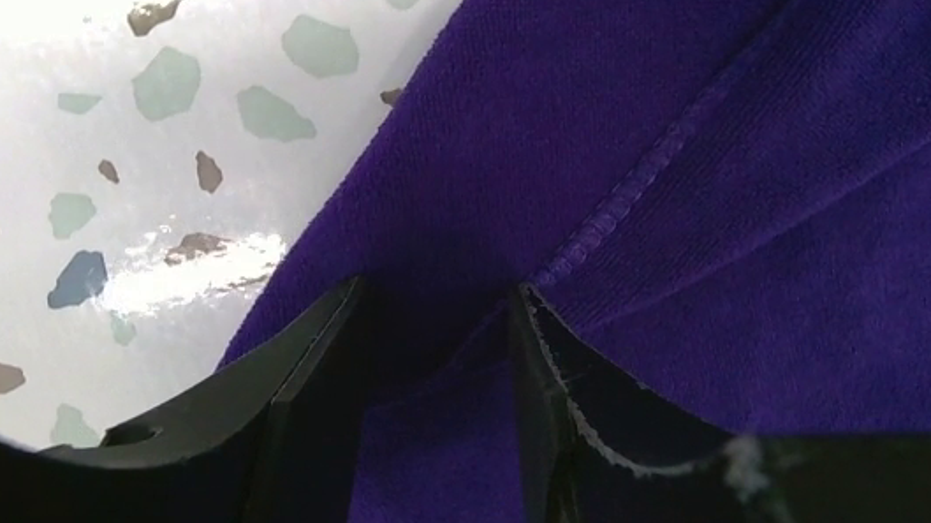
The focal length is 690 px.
<question>I want to know the distance between the gripper fingertips and the purple cloth at pixel (718, 106). Give it in inches. Just the number.</question>
<answer>2.9</answer>
